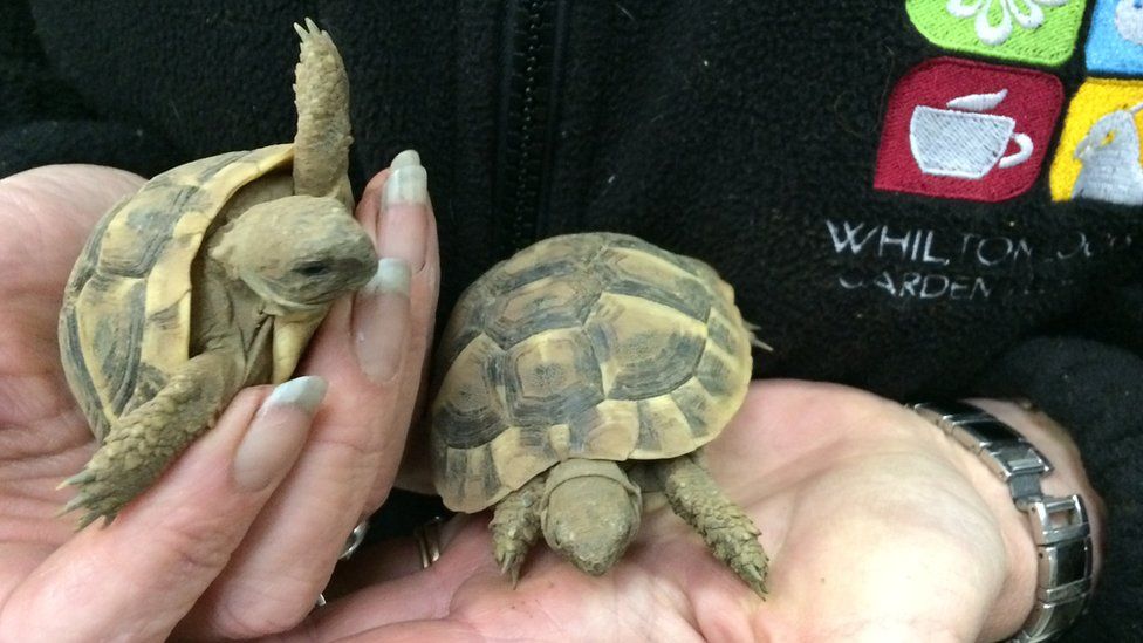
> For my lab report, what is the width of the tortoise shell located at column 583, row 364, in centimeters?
5.0
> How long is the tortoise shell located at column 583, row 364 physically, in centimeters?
7.1
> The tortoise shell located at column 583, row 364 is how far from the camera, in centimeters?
25.4
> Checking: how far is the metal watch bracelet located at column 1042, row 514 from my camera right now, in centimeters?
26.0
